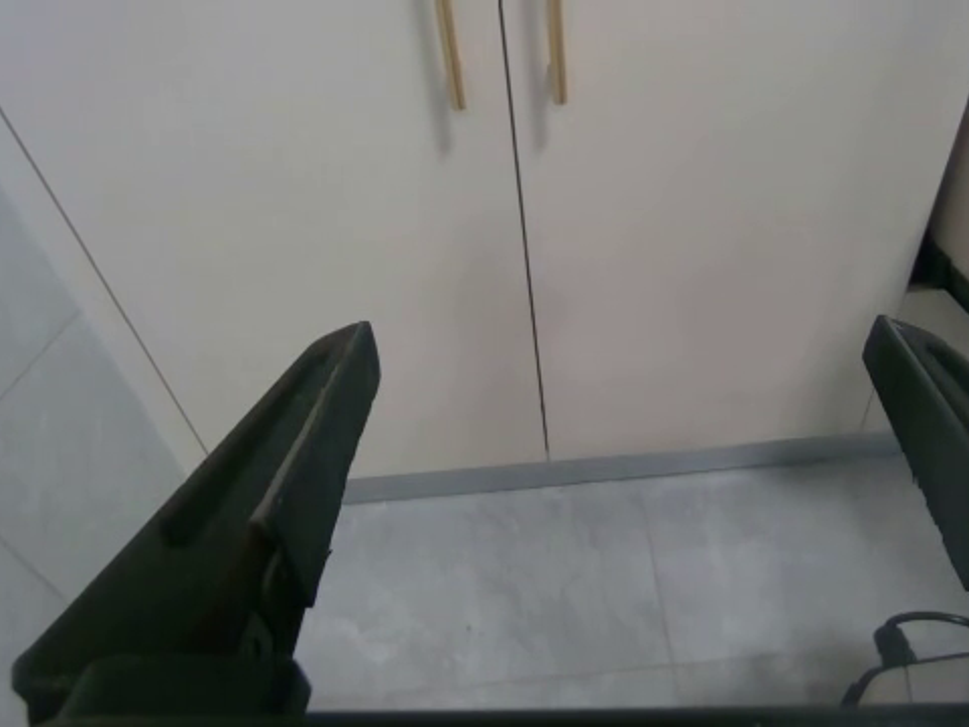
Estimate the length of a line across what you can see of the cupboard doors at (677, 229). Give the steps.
True span ≈ 41.3 cm
Opposite edges: (525, 229), (923, 229)
Span in the image = 923 - 525 = 398 px
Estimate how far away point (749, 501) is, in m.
0.939
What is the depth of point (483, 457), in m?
0.846
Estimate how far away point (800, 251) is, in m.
0.681
